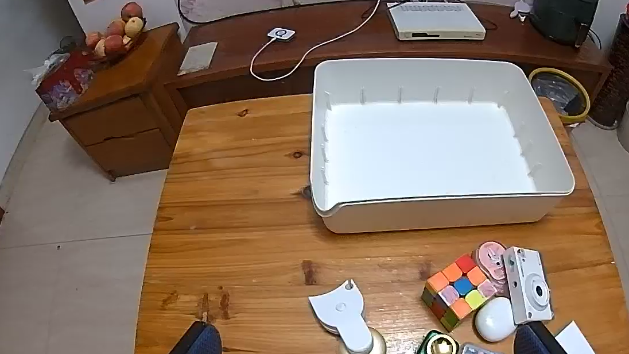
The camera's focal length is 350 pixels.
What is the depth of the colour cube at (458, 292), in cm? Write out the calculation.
Physical size ≈ 5.0 cm
Edges: (441, 270), (472, 311)
Size in the image = sqrt((472 - 441)^2 + (311 - 270)^2) = 51 px
Distance = focal length * physical size / size in the image = 350 * 5.0 / 51 = 34.3 cm
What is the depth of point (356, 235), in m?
0.41
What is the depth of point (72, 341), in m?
0.91
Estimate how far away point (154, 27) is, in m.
1.02
